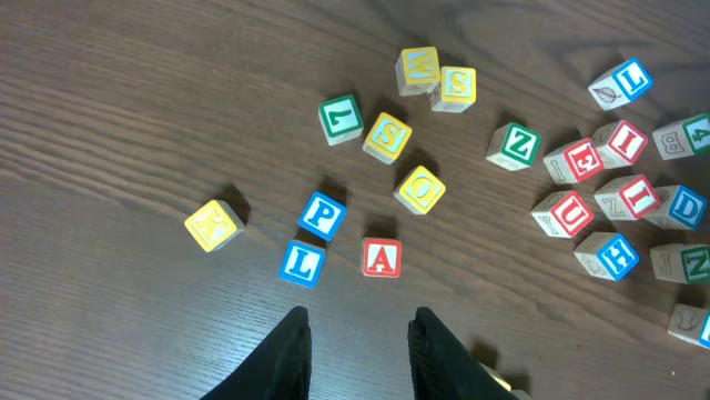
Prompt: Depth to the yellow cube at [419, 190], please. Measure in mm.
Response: Around 294 millimetres

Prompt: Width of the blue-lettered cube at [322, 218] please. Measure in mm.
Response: Around 30 millimetres

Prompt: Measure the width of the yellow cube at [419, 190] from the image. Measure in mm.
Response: Around 32 millimetres

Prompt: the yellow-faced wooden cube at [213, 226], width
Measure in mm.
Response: Around 35 millimetres

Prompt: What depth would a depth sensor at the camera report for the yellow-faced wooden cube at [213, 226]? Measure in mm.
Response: Around 279 millimetres

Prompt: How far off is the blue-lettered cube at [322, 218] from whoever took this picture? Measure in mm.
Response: Around 286 millimetres

